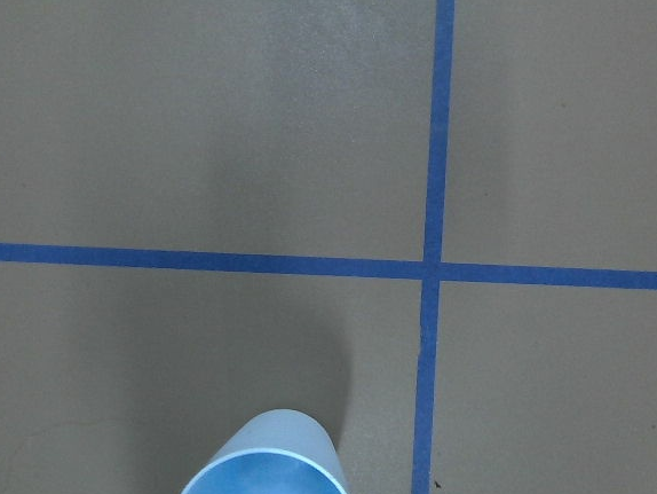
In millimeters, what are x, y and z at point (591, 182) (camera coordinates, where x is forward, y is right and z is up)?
(290, 145, 35)

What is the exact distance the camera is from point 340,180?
0.291m

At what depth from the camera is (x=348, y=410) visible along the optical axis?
0.293 metres

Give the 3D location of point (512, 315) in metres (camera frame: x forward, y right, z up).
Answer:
(0.291, 0.102, -0.038)

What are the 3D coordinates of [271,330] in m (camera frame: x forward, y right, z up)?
(0.292, -0.031, -0.046)

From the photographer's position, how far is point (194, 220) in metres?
0.292

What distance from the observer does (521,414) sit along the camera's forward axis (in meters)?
0.292

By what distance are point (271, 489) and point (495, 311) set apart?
0.158 metres

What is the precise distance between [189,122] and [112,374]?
14.5 cm

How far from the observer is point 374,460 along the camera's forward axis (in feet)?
0.962

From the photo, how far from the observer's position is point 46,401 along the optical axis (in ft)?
0.962

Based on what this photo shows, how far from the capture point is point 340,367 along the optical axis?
0.292 meters

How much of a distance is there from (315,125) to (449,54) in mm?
83

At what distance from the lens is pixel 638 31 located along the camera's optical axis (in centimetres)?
28.8

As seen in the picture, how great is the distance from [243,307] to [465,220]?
5.18 inches

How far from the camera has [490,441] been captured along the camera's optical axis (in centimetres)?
29.3

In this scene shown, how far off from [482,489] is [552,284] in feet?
0.397

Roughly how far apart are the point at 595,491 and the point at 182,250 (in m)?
0.267
